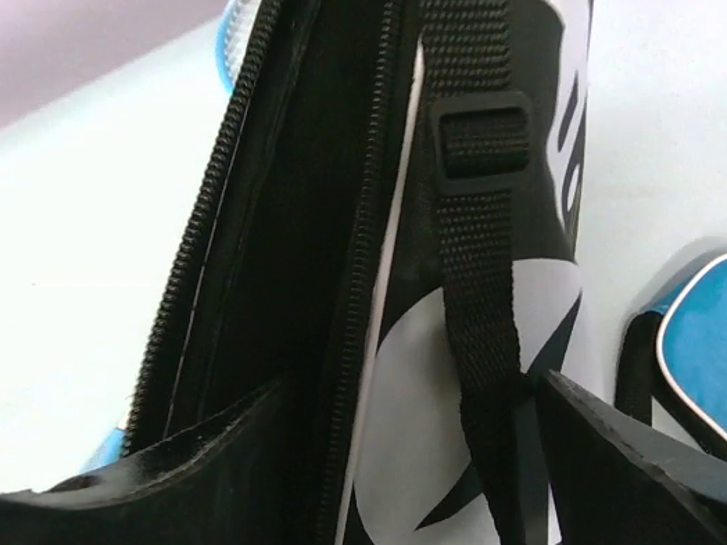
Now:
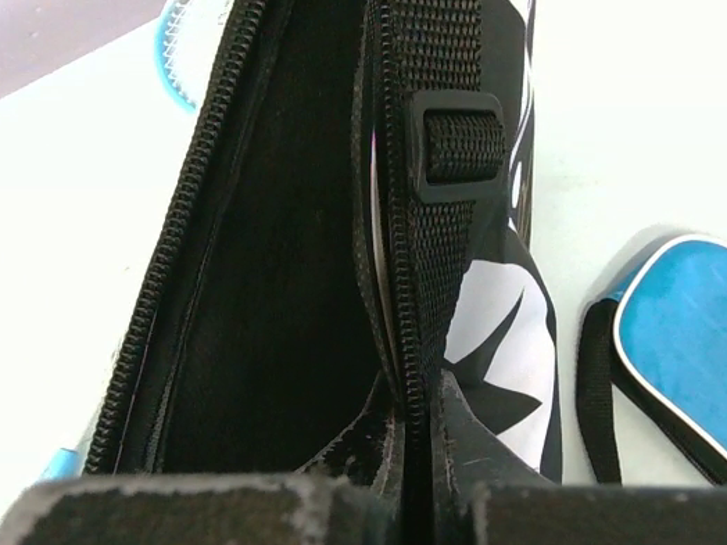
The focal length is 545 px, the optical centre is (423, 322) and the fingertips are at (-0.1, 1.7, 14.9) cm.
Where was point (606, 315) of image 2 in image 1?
[650, 327]
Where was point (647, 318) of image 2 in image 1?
[691, 333]
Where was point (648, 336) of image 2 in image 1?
[692, 351]
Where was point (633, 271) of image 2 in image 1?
[679, 285]
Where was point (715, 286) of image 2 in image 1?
out of view
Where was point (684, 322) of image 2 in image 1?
out of view
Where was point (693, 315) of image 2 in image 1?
out of view
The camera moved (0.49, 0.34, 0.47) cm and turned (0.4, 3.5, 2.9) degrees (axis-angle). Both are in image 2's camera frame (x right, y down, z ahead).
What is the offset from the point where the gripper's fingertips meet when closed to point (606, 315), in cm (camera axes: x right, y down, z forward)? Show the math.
In image 1: (650, 327)
Lens distortion: small
With the camera's turn undone = (650, 327) rotated by (-0.4, -3.5, -2.9) degrees = (612, 320)
Shift in x = 612 - 606 = 6 px, too small to triangulate
Estimated depth ≈ 29.6 cm
Right of the camera = (x - centre x) × depth / focal length = (606 - 423) × 29.6 / 545 = 9.9 cm
Down from the camera = (y - centre y) × depth / focal length = (315 - 322) × 29.6 / 545 = -0.4 cm
From the fingertips = (right, down, depth) - fingertips = (9.9, -0.4, 29.6) - (-0.1, 1.7, 14.9) = (10.0, -2.1, 14.7) cm
If I closed now, would that point be between the fingertips? no
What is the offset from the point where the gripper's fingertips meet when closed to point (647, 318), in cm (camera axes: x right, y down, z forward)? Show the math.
In image 1: (691, 333)
Lens distortion: small
With the camera's turn undone = (691, 333) rotated by (-0.4, -3.5, -2.9) degrees = (651, 324)
Shift in y = 324 - 318 = 6 px, too small to triangulate
Estimated depth ≈ 28.8 cm
Right of the camera = (x - centre x) × depth / focal length = (647 - 423) × 28.8 / 545 = 11.8 cm
Down from the camera = (y - centre y) × depth / focal length = (318 - 322) × 28.8 / 545 = -0.2 cm
From the fingertips = (right, down, depth) - fingertips = (11.8, -0.2, 28.8) - (-0.1, 1.7, 14.9) = (11.9, -1.9, 13.9) cm
If I closed now, would that point be between the fingertips? no
